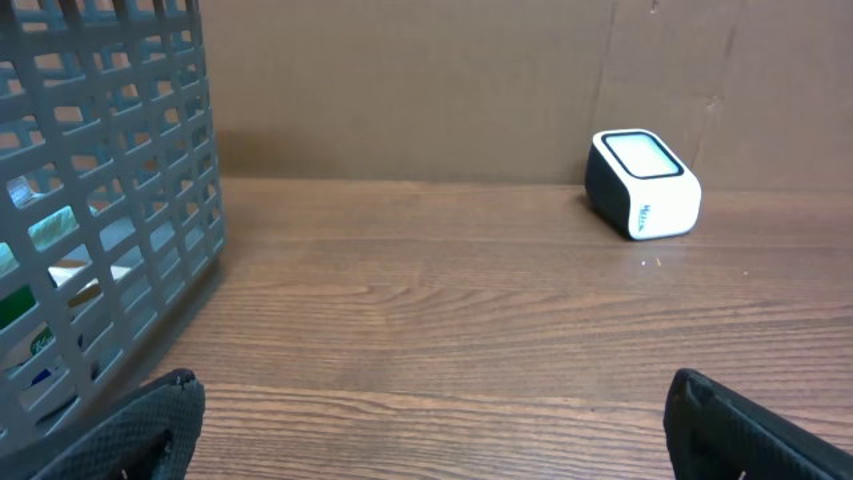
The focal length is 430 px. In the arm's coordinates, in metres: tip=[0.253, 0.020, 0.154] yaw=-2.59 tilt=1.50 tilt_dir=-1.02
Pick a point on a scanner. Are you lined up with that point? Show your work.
Scanner: pixel (644, 183)
Spot straight below the gripper: below the picture
Error right in the picture ≈ 0.230 m
Error up in the picture ≈ 0.362 m
Picture right, in the arm's axes = (cos(yaw), sin(yaw)) = (cos(-2.59), sin(-2.59)) = (-0.852, -0.524)
Picture up, in the arm's axes = (-sin(yaw), cos(yaw)) = (0.524, -0.852)
Move = error right × picture right + error up × picture up = 0.230 × (-0.852, -0.524) + 0.362 × (0.524, -0.852) = (-0.006, -0.429) m
Goal = tip + move = (0.253, 0.020) + (-0.006, -0.429) = (0.247, -0.409) m
Length of the move = √((-0.006)² + (-0.429)²) = 0.429 m
Lined up (within 0.02 m)? 0.429 ≥ 0.02, so no
